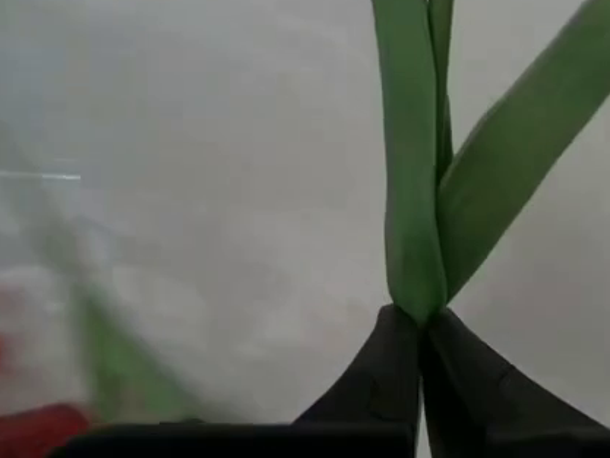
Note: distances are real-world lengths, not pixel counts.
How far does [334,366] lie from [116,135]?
184mm

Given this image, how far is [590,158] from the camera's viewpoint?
6.25 inches

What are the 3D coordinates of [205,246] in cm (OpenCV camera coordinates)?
(-4.9, 0.9, 25.1)

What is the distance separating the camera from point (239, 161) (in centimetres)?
24.3

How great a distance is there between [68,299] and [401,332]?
0.890ft

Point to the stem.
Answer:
[407,154]

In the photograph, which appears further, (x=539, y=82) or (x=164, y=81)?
(x=164, y=81)

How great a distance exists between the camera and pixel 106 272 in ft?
0.948

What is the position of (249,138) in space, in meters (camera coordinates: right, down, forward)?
(-0.026, -0.044, 0.240)

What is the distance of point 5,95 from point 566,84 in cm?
34.9

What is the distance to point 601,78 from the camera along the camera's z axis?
15.8 centimetres

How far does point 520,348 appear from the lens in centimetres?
16.8

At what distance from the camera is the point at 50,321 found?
313 millimetres

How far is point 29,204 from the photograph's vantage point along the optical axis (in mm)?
330

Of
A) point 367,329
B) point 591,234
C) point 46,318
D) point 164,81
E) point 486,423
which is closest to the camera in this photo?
point 486,423

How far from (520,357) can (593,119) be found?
0.092 meters

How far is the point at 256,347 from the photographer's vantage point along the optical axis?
0.758ft
